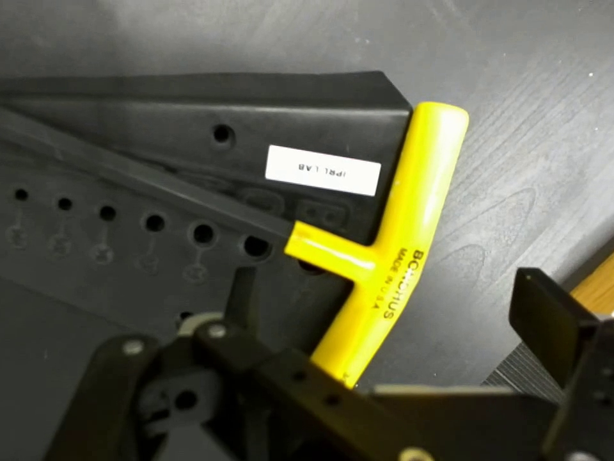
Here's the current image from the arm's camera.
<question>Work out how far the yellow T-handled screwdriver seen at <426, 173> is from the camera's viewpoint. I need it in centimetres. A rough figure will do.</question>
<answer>Approximately 16 centimetres.</answer>
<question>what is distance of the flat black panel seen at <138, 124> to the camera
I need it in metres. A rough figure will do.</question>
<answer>The camera is 0.16 metres from the flat black panel seen at <138, 124>.</answer>
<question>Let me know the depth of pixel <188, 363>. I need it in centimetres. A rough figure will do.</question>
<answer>Depth: 11 centimetres.</answer>
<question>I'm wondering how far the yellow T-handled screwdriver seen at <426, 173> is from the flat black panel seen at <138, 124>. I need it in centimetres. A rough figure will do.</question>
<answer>approx 10 centimetres</answer>
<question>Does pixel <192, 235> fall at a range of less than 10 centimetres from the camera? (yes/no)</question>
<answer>no</answer>
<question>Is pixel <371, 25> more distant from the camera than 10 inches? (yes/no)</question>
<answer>no</answer>
